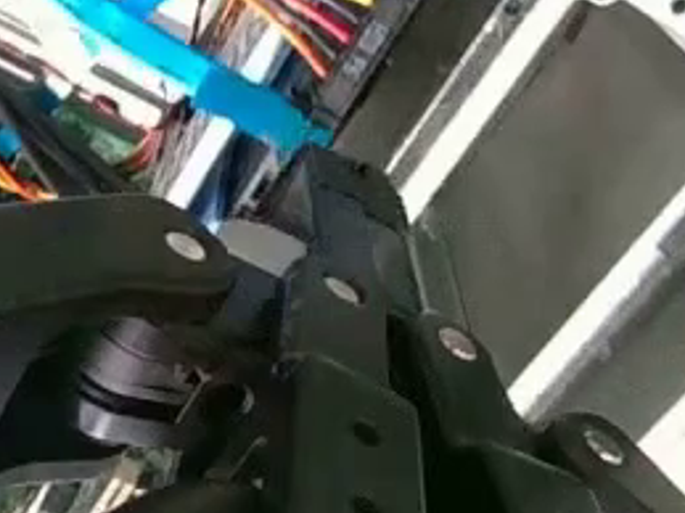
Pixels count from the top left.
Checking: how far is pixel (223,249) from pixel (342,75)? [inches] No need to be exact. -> 3 inches.
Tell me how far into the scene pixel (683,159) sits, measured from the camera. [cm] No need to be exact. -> 22 centimetres.
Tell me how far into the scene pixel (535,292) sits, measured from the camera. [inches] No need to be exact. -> 11 inches.
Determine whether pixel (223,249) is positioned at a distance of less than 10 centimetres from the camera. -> No.
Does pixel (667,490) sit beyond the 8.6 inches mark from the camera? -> No.
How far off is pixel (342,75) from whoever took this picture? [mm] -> 191 millimetres.
